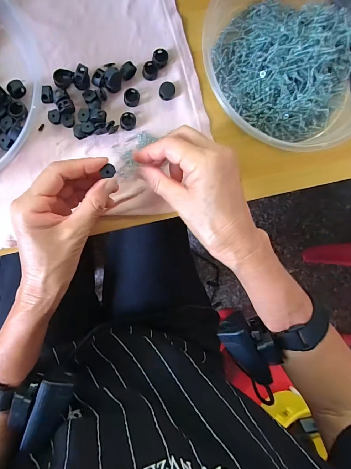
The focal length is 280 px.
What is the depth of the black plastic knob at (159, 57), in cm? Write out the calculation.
Opposite edges: (160, 48), (160, 69)
Actual size ≈ 2.3 cm
Size in the image = 69 - 48 = 21 px
Depth = focal length · actual size / size in the image = 280 · 2.3 / 21 = 30.7 cm
